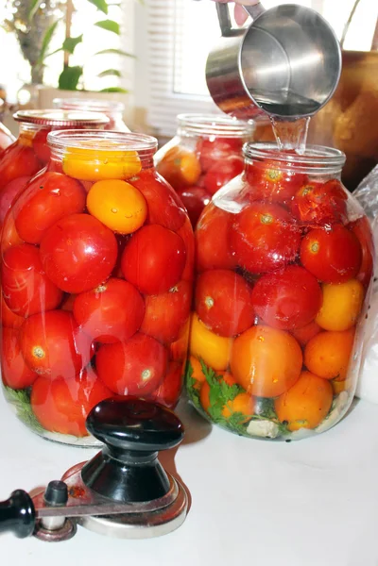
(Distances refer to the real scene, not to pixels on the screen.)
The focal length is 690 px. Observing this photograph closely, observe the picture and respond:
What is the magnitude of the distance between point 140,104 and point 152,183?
1703 mm

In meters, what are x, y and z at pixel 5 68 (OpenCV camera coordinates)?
(-0.60, -0.70, 2.24)

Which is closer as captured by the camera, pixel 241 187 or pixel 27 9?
pixel 241 187

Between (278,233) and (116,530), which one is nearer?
(116,530)

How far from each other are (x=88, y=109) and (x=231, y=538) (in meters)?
0.65

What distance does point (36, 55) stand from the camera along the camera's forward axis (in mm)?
1780

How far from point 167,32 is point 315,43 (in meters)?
1.62

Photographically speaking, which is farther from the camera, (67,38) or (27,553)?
(67,38)

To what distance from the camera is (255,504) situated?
1.97 ft

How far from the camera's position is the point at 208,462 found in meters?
0.66

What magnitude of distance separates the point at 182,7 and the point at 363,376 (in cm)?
177

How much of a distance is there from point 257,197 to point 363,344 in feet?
0.73

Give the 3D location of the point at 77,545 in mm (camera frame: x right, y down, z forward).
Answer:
(-86, 203, 531)

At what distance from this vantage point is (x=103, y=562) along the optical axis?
20.3 inches

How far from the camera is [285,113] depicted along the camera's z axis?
733mm

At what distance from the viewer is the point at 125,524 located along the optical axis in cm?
54

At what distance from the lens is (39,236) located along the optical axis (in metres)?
0.61

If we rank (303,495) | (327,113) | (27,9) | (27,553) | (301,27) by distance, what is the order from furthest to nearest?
(27,9), (327,113), (301,27), (303,495), (27,553)

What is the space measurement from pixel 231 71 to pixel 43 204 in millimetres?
289

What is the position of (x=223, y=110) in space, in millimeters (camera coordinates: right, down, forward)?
(42, -208, 831)

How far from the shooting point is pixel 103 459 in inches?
22.3

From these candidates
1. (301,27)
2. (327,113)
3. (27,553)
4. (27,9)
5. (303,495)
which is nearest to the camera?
(27,553)

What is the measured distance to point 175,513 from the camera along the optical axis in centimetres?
56
